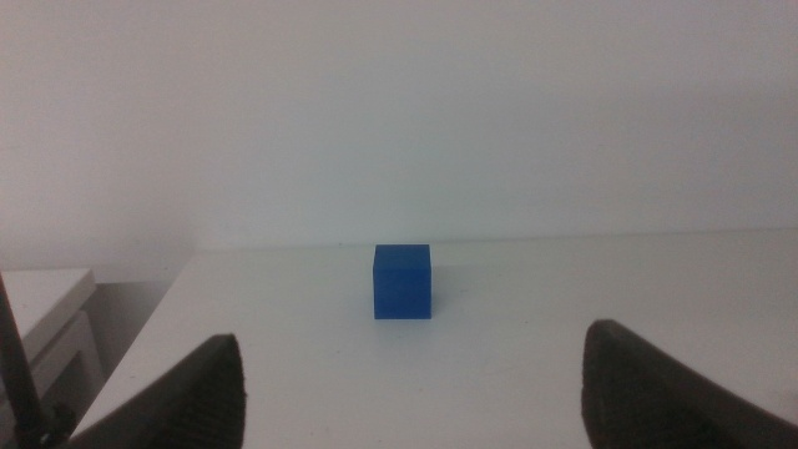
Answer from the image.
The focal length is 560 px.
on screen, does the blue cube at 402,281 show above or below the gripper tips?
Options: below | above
above
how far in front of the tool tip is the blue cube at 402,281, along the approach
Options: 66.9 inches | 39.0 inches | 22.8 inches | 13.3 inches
13.3 inches
